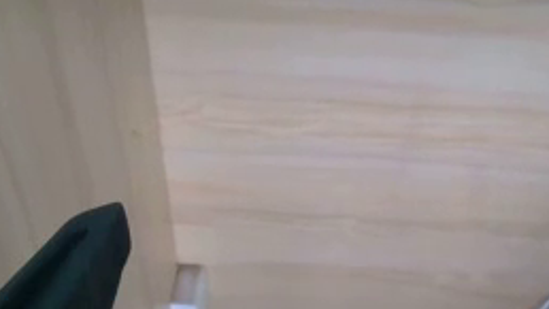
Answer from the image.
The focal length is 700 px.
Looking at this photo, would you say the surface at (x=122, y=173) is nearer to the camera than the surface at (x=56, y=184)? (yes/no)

no

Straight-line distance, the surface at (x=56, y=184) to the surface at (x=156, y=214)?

I'd say 442 mm.

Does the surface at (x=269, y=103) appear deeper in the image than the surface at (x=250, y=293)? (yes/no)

no

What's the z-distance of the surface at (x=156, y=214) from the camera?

967 mm from the camera.

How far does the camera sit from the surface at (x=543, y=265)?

About 1091 mm from the camera.

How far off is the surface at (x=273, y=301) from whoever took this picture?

That's 1176 mm.

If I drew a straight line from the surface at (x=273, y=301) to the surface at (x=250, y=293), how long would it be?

Around 43 mm.

